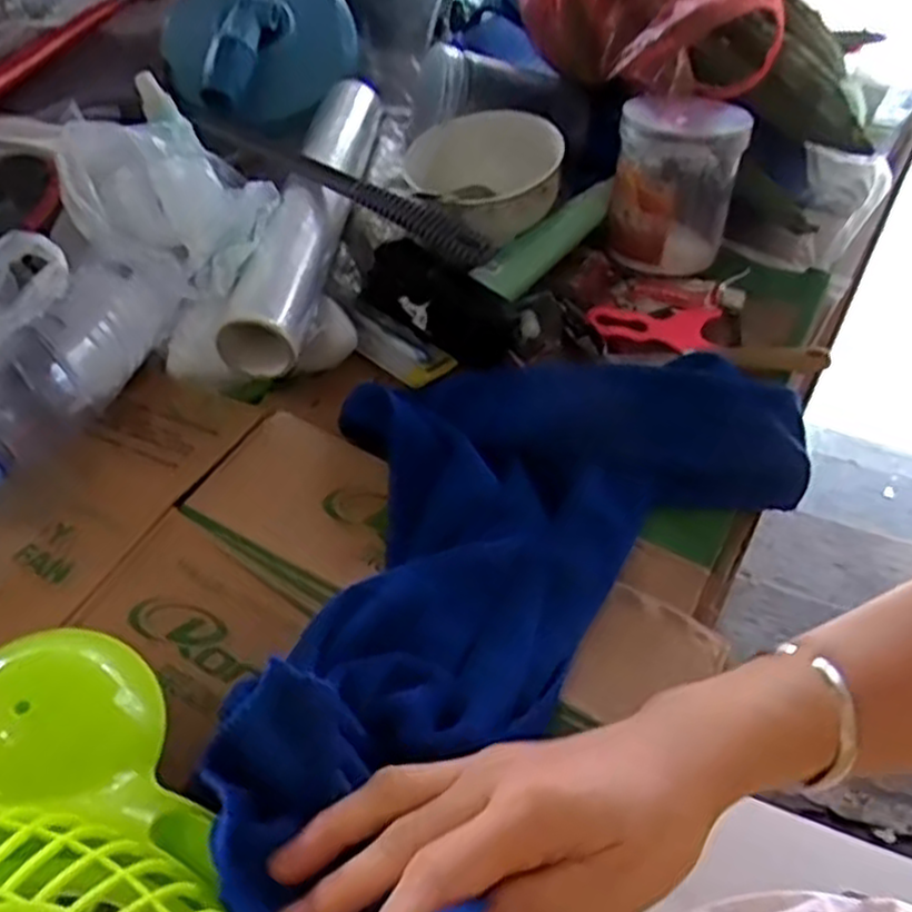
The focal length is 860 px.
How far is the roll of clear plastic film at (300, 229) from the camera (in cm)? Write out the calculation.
Opposite edges: (360, 81), (247, 376)
True span ≈ 22.3 cm
Span in the image = √((360 − 247)² + (376 − 81)²) = 316 px
Depth = focal length × true span ÷ span in the image = 860 × 22.3 ÷ 316 = 60.7 cm
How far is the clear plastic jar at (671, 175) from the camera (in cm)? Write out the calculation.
Opposite edges: (677, 97), (677, 277)
True span ≈ 12.6 cm
Span in the image = 277 − 97 = 180 px
Depth = focal length × true span ÷ span in the image = 860 × 12.6 ÷ 180 = 60.2 cm
